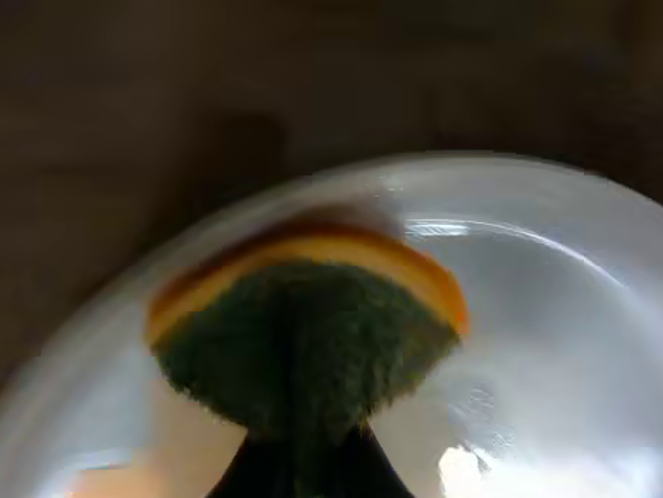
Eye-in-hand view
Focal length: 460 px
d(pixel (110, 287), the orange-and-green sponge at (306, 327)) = 4 cm
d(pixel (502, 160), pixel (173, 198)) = 7 cm
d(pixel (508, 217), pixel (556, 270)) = 2 cm
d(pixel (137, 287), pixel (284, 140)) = 4 cm
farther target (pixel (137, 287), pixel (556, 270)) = pixel (556, 270)
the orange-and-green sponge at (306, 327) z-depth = 8 cm
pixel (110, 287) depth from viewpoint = 9 cm
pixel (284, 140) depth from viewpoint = 10 cm
